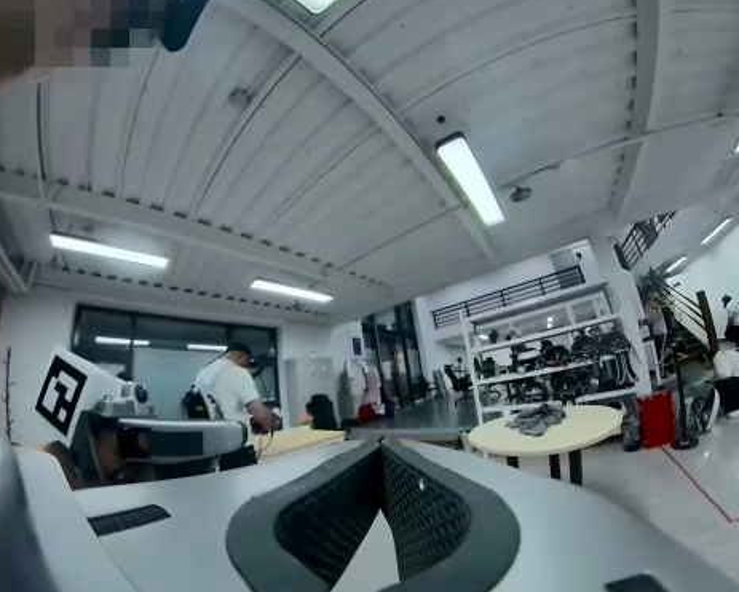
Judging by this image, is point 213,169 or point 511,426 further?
point 213,169

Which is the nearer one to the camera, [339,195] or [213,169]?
[213,169]

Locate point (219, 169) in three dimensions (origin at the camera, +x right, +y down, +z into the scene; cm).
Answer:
(-118.3, -102.4, 165.1)

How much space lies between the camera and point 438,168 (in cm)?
184.1

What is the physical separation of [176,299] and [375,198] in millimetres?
3538

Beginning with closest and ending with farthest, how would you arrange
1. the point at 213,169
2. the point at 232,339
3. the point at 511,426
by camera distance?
the point at 511,426, the point at 213,169, the point at 232,339

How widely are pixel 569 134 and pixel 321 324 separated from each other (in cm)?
530.9

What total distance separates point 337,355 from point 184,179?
462.7cm

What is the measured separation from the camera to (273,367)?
4.511m

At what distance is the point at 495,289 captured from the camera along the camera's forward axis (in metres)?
8.041

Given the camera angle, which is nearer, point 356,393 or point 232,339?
point 232,339

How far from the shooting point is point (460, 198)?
214.1 cm

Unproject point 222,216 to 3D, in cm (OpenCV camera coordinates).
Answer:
(-142.7, -80.4, 211.9)

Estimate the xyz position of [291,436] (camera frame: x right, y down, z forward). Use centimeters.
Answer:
(-82.0, 142.9, 215.1)

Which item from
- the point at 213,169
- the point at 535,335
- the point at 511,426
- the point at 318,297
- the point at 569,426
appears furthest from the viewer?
the point at 318,297

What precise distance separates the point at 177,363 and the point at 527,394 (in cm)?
531.4

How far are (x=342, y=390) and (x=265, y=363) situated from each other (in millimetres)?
1842

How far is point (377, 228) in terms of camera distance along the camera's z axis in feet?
8.990

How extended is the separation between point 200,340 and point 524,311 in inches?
211.02

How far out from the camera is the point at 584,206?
2437 mm

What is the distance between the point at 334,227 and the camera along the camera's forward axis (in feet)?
8.593

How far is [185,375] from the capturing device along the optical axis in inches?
134.13

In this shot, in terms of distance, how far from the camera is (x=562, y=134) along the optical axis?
1.541 metres
